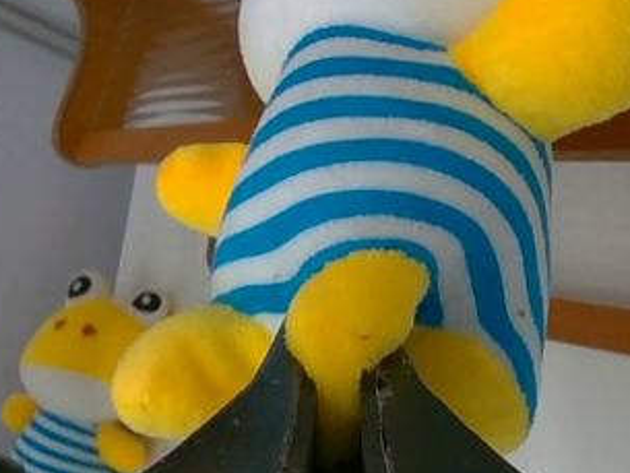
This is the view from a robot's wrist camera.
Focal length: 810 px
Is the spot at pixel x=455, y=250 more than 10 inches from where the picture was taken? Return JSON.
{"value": false}
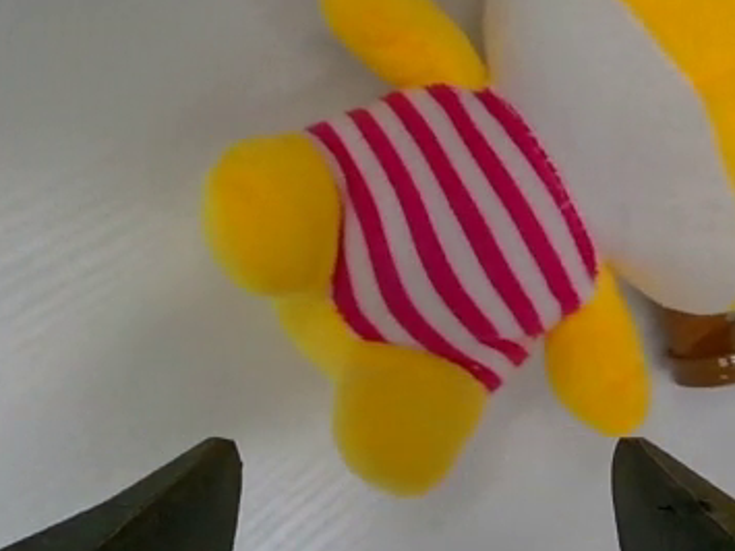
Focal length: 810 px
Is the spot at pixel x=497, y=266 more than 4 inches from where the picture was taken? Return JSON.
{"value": true}
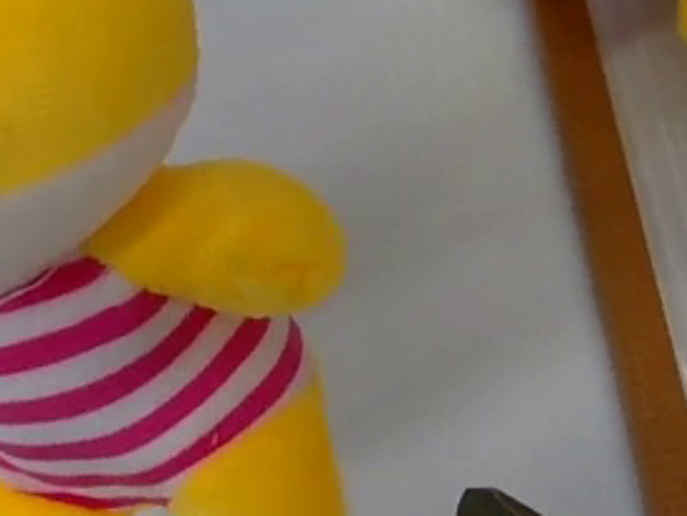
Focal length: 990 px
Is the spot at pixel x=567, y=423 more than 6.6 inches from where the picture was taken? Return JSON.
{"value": true}
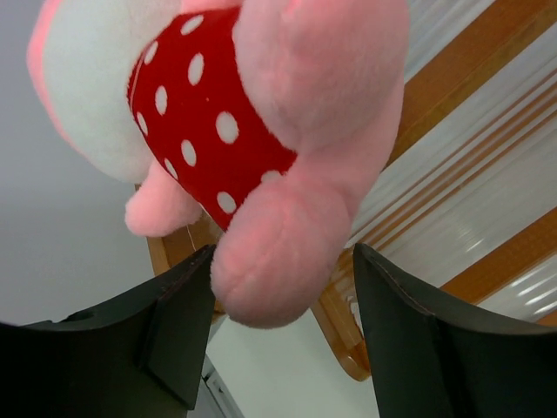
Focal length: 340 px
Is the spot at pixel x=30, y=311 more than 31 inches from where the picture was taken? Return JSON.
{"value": false}
